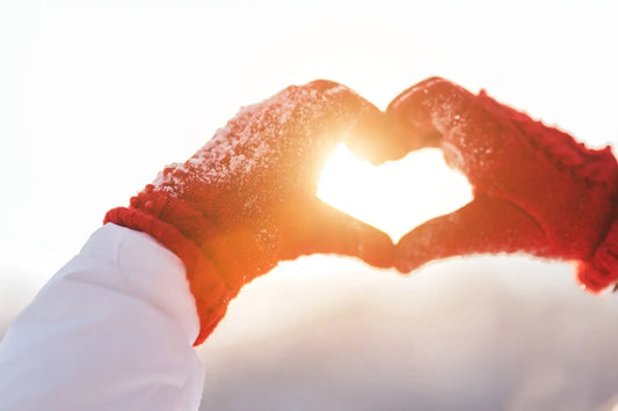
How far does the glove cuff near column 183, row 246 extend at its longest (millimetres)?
close to 95 millimetres
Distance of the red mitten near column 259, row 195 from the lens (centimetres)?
That's 56 centimetres.
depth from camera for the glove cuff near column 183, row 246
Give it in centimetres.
52 centimetres.
